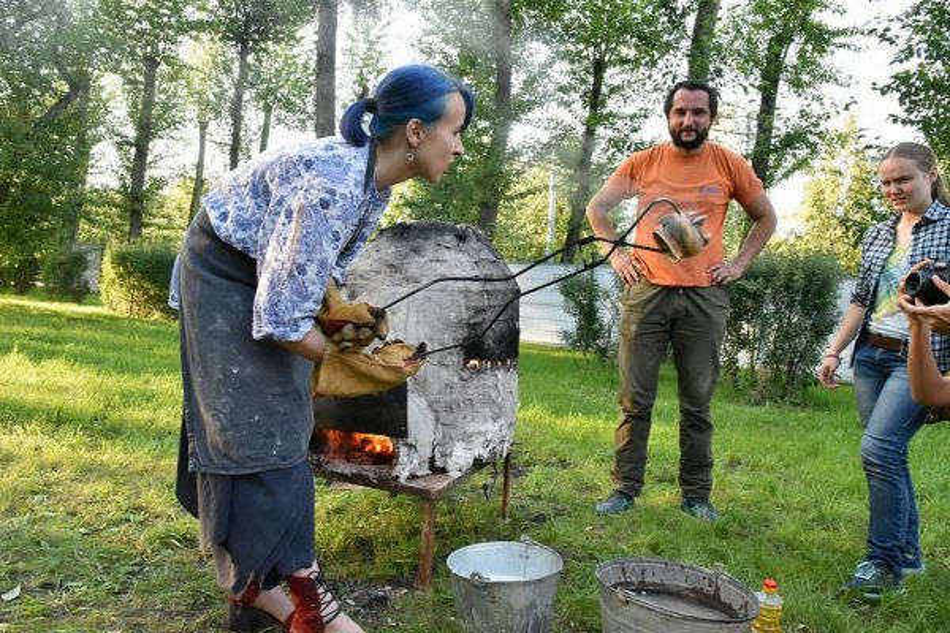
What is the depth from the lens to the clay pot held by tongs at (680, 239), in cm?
261.3
